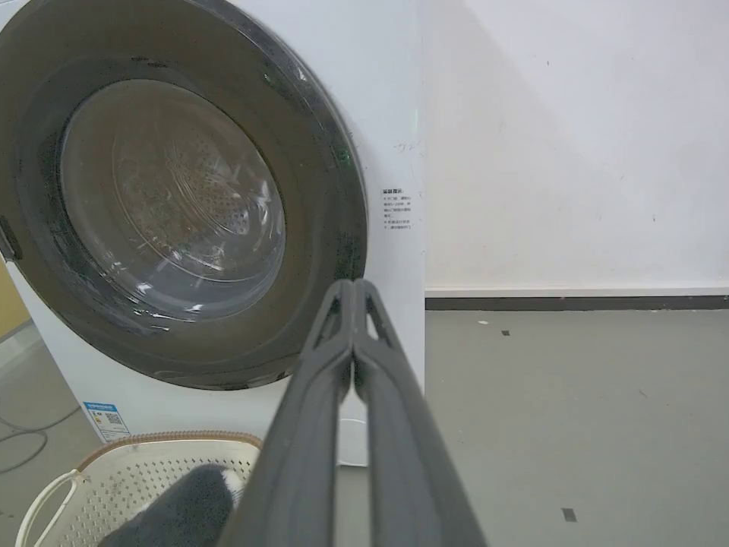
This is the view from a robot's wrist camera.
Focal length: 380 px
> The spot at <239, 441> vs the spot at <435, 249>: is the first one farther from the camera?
nope
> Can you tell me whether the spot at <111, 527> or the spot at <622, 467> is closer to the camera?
the spot at <111, 527>
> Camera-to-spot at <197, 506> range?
47.2cm
